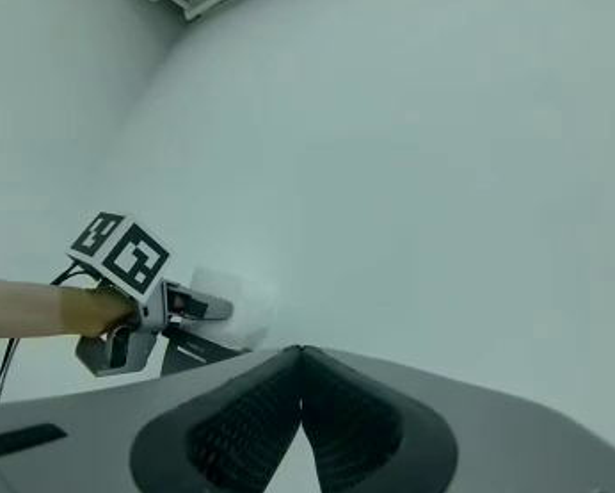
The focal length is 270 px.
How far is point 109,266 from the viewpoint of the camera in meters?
0.21

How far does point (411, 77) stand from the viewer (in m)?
0.41

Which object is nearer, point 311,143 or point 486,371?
point 486,371

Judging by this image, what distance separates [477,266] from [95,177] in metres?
1.47

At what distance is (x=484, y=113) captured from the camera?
326 millimetres

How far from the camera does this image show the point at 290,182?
45.4 cm

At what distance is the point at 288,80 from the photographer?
56.4cm

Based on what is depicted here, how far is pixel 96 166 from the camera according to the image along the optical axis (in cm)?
104.7

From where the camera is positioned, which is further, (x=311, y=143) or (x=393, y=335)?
(x=311, y=143)

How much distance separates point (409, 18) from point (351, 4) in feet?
0.76

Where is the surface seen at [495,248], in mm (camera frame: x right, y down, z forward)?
(219, 6, 278)

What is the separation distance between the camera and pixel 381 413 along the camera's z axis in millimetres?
70

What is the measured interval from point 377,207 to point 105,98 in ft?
4.71

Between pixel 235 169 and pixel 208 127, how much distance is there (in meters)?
0.23

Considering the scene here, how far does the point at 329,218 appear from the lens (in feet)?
1.29

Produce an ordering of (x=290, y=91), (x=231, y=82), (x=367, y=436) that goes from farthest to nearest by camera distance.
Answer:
1. (x=231, y=82)
2. (x=290, y=91)
3. (x=367, y=436)

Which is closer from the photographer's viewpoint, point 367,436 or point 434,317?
point 367,436

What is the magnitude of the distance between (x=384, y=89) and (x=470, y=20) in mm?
258

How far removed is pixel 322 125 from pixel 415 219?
0.835ft

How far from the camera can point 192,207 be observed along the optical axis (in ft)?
1.86

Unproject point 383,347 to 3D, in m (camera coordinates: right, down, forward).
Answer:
(0.089, 0.121, 0.305)

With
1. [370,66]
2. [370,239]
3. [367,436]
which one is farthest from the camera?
[370,66]

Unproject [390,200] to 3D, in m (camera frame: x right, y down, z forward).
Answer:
(0.114, -0.063, 0.358)
